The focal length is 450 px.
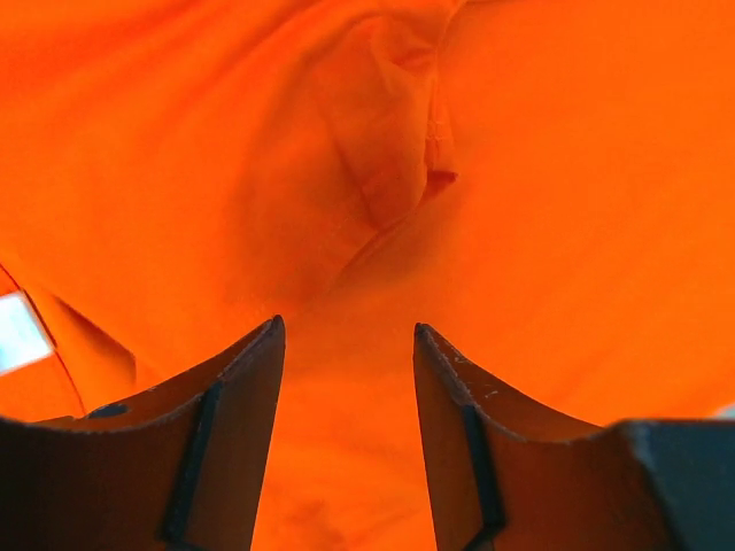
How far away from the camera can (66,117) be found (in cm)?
14.2

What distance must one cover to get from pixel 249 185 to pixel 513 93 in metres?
0.11

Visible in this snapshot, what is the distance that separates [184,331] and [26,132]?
0.09 metres

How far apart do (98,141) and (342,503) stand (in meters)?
0.20

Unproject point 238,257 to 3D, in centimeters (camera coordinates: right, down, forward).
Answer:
(-4.9, -0.8, 17.3)

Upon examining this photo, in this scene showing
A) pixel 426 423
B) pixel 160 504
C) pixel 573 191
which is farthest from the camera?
pixel 573 191

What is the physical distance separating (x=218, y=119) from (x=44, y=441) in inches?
5.23

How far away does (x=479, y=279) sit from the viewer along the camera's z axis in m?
0.20

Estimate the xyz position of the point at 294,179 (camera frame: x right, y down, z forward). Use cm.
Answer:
(-2.6, -3.7, 16.7)

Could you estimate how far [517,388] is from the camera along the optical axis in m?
0.23

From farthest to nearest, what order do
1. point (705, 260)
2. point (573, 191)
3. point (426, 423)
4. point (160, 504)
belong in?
point (705, 260) → point (573, 191) → point (426, 423) → point (160, 504)

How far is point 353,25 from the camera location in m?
0.15

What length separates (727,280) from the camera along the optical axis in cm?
24.0

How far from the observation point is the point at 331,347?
197 millimetres

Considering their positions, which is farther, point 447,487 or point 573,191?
point 573,191

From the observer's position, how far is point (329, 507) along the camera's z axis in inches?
9.04

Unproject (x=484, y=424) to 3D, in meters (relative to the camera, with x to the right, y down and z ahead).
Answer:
(0.018, 0.022, 0.069)

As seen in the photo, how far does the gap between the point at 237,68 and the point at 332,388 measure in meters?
0.14

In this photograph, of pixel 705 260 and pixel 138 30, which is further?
pixel 705 260

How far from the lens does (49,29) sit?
134 mm

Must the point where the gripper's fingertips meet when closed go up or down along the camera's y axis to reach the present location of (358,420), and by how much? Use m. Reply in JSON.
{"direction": "down", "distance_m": 0.050}

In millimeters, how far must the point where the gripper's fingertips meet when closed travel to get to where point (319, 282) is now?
41

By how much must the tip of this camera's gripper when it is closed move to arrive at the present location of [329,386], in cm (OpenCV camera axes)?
(-1.1, 3.1, 5.5)

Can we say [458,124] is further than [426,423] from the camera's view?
Yes

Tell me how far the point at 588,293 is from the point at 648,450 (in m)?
0.21

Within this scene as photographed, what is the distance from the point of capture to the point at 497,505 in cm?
6.0

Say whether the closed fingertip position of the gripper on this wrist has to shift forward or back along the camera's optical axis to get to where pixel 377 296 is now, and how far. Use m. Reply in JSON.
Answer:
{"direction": "forward", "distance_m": 0.045}
